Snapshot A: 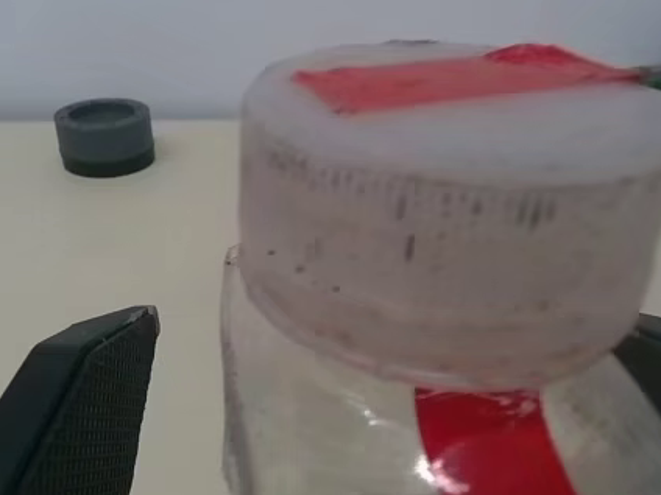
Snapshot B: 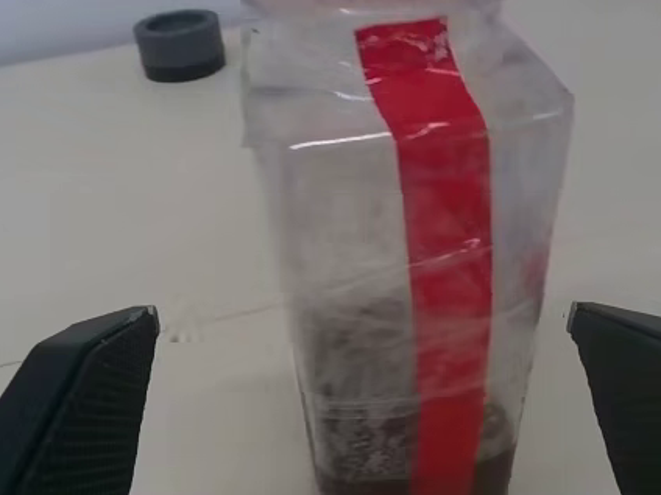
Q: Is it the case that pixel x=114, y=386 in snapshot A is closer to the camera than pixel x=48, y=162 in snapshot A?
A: yes
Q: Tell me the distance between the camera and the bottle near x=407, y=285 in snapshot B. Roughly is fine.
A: The distance from the camera to the bottle near x=407, y=285 in snapshot B comes out to 10 centimetres.
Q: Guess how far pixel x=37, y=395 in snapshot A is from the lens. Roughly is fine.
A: The distance from the camera to pixel x=37, y=395 in snapshot A is 7 centimetres.
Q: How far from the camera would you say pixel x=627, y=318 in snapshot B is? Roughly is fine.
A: The camera is separated from pixel x=627, y=318 in snapshot B by 9 centimetres.
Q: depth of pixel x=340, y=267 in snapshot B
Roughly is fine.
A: Along the camera's viewing axis, pixel x=340, y=267 in snapshot B is 9 centimetres out.
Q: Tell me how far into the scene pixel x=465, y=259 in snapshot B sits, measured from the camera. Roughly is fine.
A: The camera sees pixel x=465, y=259 in snapshot B at a depth of 9 centimetres.
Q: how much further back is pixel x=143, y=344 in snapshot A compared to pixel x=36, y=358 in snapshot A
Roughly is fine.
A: The front-to-back separation from pixel x=36, y=358 in snapshot A back to pixel x=143, y=344 in snapshot A is 2 centimetres.
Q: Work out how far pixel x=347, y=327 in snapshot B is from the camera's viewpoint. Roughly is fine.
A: The distance from the camera to pixel x=347, y=327 in snapshot B comes out to 10 centimetres.
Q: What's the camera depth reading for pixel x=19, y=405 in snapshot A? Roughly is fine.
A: Pixel x=19, y=405 in snapshot A has a depth from the camera of 6 centimetres.
